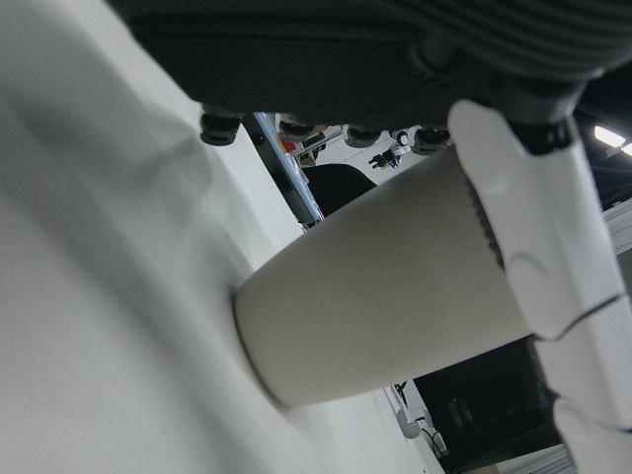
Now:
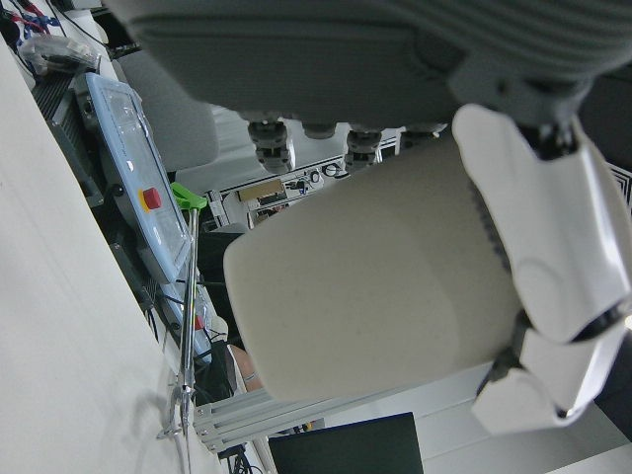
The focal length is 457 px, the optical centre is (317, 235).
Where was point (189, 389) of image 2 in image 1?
hidden
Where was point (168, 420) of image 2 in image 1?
hidden
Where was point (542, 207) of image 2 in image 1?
moved
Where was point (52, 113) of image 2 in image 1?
hidden
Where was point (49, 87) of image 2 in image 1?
hidden
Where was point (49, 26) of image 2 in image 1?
out of view
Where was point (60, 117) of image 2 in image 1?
hidden
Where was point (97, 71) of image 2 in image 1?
hidden
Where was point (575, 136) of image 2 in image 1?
on the gripper
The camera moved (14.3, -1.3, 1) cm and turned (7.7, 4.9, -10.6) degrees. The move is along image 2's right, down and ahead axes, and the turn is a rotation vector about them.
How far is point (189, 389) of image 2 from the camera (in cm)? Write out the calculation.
Match in image 1: hidden, so can't triangulate
Depth by eye ~ 57.8 cm
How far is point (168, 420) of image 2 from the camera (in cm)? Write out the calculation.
Match in image 1: hidden, so can't triangulate
Depth by eye ~ 53.8 cm
